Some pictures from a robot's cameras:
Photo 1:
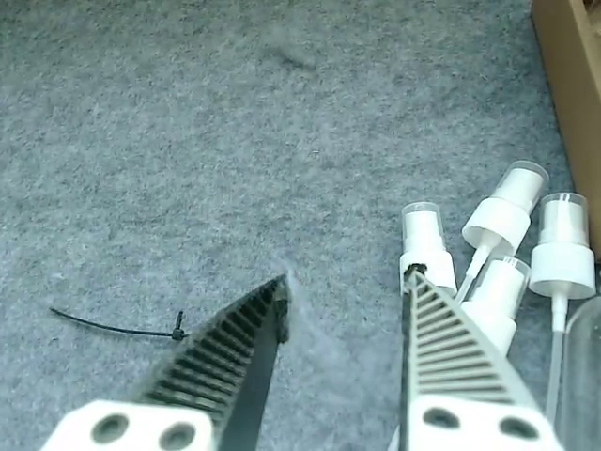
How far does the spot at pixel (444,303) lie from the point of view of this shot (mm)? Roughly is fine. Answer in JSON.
{"answer_mm": 113}

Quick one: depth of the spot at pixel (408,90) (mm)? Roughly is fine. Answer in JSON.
{"answer_mm": 231}

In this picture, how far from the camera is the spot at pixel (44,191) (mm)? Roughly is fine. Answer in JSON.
{"answer_mm": 250}

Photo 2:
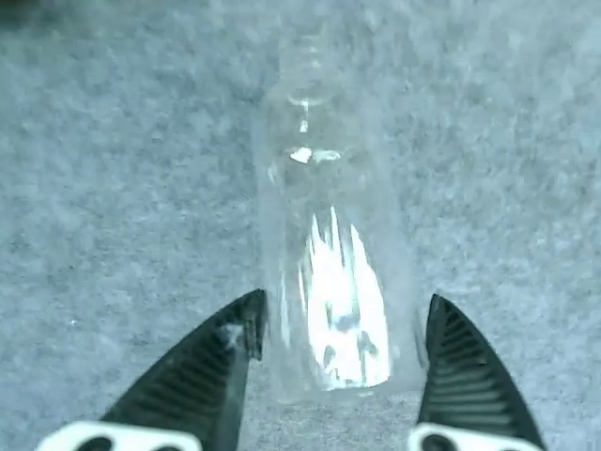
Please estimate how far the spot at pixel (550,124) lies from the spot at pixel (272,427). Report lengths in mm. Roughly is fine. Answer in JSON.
{"answer_mm": 174}

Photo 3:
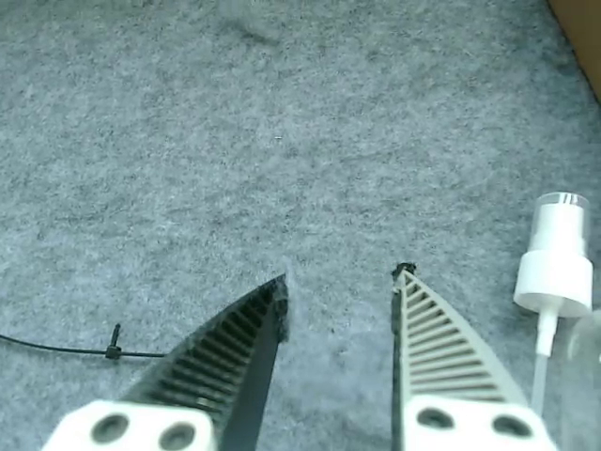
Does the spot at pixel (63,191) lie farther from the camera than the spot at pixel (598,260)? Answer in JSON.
{"answer": true}

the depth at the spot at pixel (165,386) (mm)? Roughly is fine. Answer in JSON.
{"answer_mm": 85}

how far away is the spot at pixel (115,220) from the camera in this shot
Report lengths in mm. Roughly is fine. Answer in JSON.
{"answer_mm": 199}

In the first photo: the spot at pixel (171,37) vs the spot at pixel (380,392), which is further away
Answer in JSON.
{"answer": "spot at pixel (171,37)"}

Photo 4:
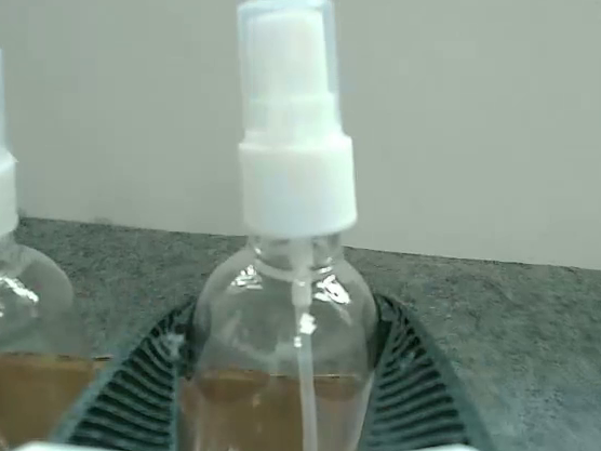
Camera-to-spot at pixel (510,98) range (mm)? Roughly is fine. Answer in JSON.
{"answer_mm": 268}

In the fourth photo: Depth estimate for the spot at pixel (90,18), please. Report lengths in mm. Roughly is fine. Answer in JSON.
{"answer_mm": 275}

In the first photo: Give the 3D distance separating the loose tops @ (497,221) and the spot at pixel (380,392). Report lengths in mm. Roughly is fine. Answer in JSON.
{"answer_mm": 86}

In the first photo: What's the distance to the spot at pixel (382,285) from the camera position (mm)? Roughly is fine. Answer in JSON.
{"answer_mm": 194}

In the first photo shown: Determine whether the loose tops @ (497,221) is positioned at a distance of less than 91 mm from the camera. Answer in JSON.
{"answer": false}

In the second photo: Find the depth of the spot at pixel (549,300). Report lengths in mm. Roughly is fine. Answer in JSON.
{"answer_mm": 183}

